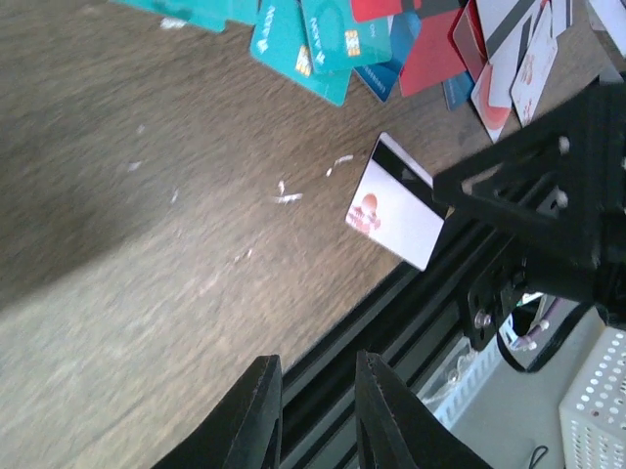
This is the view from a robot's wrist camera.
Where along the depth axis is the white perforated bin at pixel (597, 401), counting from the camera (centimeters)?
Approx. 49.3cm.
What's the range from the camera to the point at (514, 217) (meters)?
Approx. 0.166m.
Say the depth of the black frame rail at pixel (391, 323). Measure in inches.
Approx. 10.1in.
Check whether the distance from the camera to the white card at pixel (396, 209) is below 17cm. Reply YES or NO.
NO.
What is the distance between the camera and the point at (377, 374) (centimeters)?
Approx. 7.8cm.
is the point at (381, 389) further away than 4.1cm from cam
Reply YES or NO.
YES.
